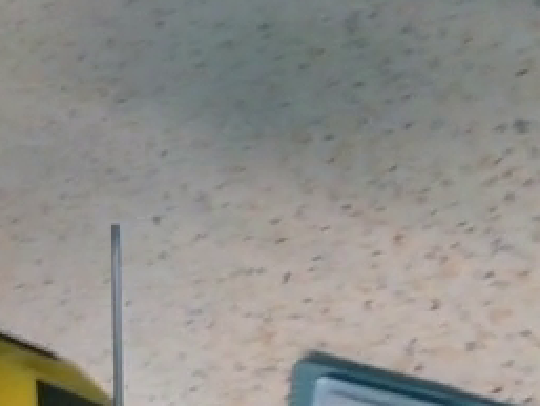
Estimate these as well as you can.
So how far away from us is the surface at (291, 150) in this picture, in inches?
12.5
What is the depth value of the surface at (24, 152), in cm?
42.1
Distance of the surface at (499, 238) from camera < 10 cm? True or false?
False
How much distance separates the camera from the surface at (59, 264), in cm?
39.8
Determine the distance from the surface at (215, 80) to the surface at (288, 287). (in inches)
3.6
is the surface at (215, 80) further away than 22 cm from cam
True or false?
True
